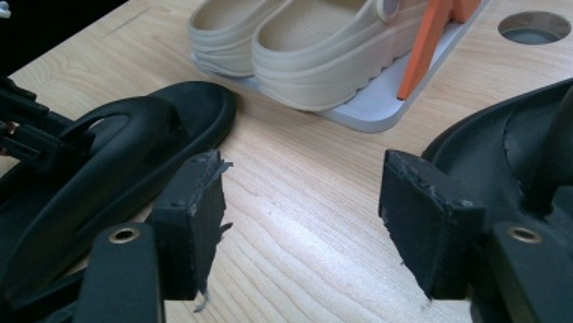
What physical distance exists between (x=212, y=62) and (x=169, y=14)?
236 millimetres

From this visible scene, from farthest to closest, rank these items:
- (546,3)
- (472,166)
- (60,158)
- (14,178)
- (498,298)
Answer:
(546,3)
(14,178)
(60,158)
(472,166)
(498,298)

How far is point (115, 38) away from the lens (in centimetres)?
45.6

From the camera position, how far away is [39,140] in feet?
0.725

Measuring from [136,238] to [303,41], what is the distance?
23.8 centimetres

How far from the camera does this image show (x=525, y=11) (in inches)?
11.61

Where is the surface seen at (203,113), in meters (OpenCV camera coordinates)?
(-0.071, -0.041, 0.278)

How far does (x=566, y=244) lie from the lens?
0.515 ft

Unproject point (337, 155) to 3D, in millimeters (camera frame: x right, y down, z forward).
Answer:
(37, -4, 242)

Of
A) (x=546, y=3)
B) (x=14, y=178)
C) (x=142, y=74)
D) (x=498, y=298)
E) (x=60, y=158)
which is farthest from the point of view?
(x=142, y=74)

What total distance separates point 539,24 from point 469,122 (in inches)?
6.65

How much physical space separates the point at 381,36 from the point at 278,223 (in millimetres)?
156

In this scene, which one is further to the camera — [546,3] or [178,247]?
[546,3]

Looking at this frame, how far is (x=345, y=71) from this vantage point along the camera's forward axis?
23.6 cm

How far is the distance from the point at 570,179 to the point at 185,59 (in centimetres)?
35.6

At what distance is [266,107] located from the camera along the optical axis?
0.959ft

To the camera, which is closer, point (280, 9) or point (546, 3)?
point (280, 9)

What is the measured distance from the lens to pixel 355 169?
23.1cm

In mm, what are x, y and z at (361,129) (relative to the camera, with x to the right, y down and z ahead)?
(56, -24, 248)

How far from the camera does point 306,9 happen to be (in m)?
0.279

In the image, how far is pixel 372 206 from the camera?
0.693ft

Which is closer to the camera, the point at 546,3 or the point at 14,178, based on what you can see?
the point at 14,178
